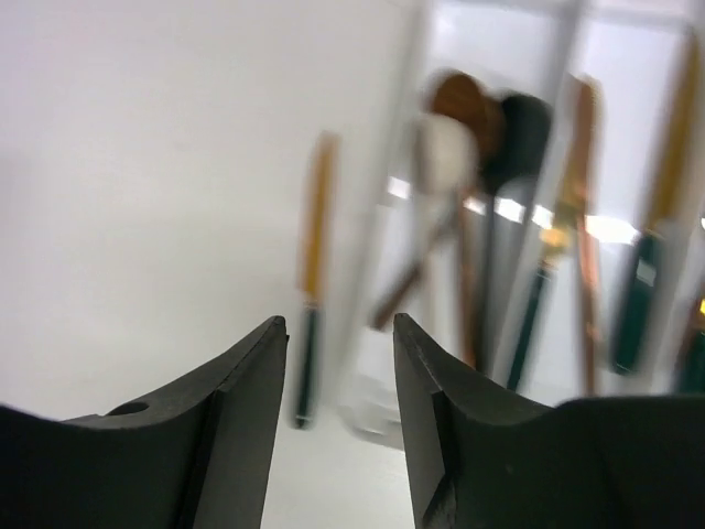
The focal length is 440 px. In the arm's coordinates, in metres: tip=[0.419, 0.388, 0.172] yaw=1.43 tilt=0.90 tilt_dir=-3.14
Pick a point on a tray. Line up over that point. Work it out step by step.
Tray: at (381, 254)
Going straight down, the gripper lands at: (382, 300)
Gap right in the image ~ 0.000 m
Gap up in the image ~ 0.029 m
Image right, in the arm's axes = (cos(yaw), sin(yaw)) = (cos(1.43), sin(1.43)) = (0.140, 0.990)
Image up, in the arm's axes = (-sin(yaw), cos(yaw)) = (-0.990, 0.140)
Move = gap right * image right + gap up * image up = 0.000 * (0.140, 0.990) + 0.029 * (-0.990, 0.140) = (-0.029, 0.004) m
Target = tip + move = (0.419, 0.388) + (-0.029, 0.004) = (0.390, 0.392) m
Distance to move = sqrt((-0.029)**2 + 0.004**2) = 0.029 m
Lined up before moving (within 0.02 m)? 0.029 >= 0.02, so no
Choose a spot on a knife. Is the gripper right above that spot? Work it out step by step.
Knife: at (311, 277)
Going straight down, the gripper lands at: (382, 300)
Gap right in the image ~ -0.048 m
Gap up in the image ~ 0.015 m
Image right, in the arm's axes = (cos(yaw), sin(yaw)) = (cos(1.43), sin(1.43)) = (0.140, 0.990)
Image up, in the arm's axes = (-sin(yaw), cos(yaw)) = (-0.990, 0.140)
Move = gap right * image right + gap up * image up = -0.048 * (0.140, 0.990) + 0.015 * (-0.990, 0.140) = (-0.022, -0.045) m
Target = tip + move = (0.419, 0.388) + (-0.022, -0.045) = (0.397, 0.343) m
Distance to move = sqrt((-0.022)**2 + (-0.045)**2) = 0.050 m
Lined up (within 0.02 m)? 0.050 >= 0.02, so no
